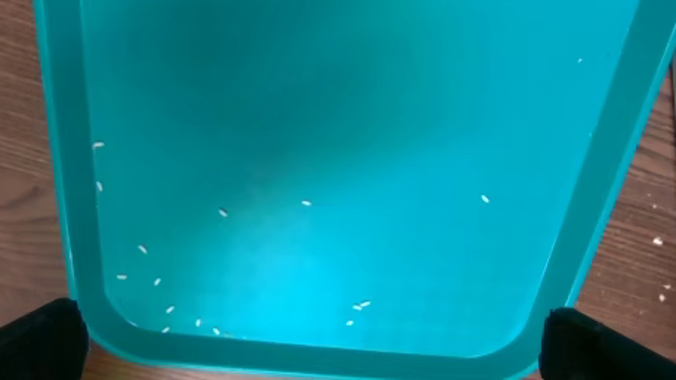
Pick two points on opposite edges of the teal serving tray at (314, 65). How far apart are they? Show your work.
Real span ≈ 30.4 cm
Edges: (51, 138), (638, 138)
Span in pixels = 638 - 51 = 587 px
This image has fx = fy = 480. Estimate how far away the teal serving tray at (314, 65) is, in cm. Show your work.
Depth = focal length · real span / span in pixels = 480 · 30.4 / 587 = 24.9 cm
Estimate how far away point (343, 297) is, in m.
0.30
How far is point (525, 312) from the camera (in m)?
0.31
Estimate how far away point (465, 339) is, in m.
0.32
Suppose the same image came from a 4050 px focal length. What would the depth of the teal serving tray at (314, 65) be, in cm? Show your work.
Depth = focal length · real span / span in pixels = 4050 · 30.4 / 587 = 209.7 cm
